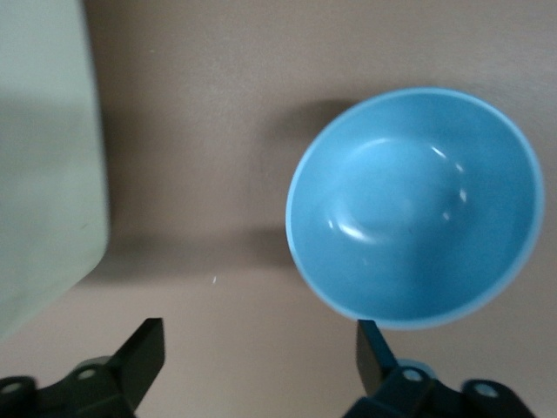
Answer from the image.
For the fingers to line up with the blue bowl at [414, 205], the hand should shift 4 inches to the right.
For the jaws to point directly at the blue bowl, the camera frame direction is up.
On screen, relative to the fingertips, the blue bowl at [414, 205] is higher.
